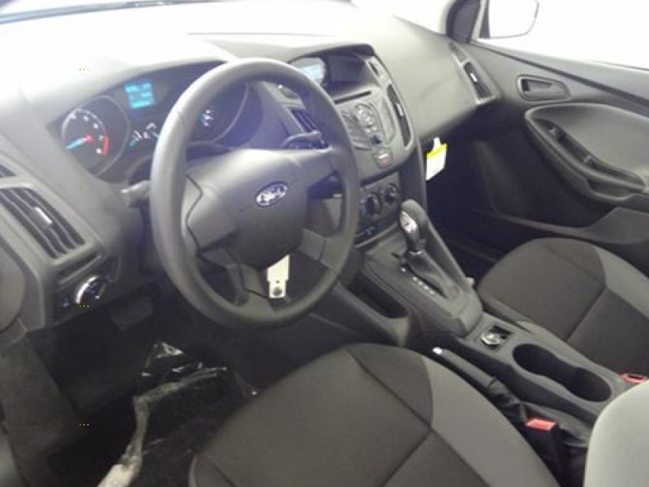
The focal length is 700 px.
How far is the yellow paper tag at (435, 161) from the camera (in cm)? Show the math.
Opposite edges: (436, 137), (431, 179)
True size ≈ 12.5 cm
Size in pixels = √((436 − 431)² + (179 − 137)²) = 42 px
Depth = focal length × true size / size in pixels = 700 × 12.5 / 42 = 208.3 cm
